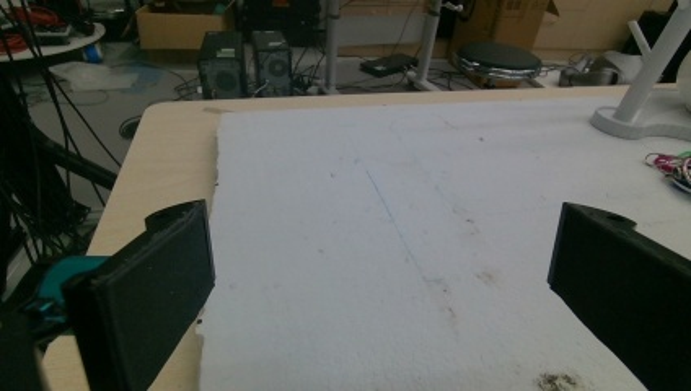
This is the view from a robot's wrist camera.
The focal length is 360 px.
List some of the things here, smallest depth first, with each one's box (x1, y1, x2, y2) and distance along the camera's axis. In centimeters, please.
colorful wire bundle: [645, 152, 691, 194], 34.4 cm
white plastic stand: [590, 0, 691, 140], 44.5 cm
round black stool: [455, 42, 541, 88], 119.8 cm
black speaker: [197, 31, 248, 99], 138.4 cm
black speaker: [253, 31, 293, 98], 154.0 cm
cardboard box: [135, 2, 235, 51], 206.1 cm
black power adapter: [360, 54, 417, 78], 218.9 cm
cardboard box: [448, 0, 551, 62], 223.3 cm

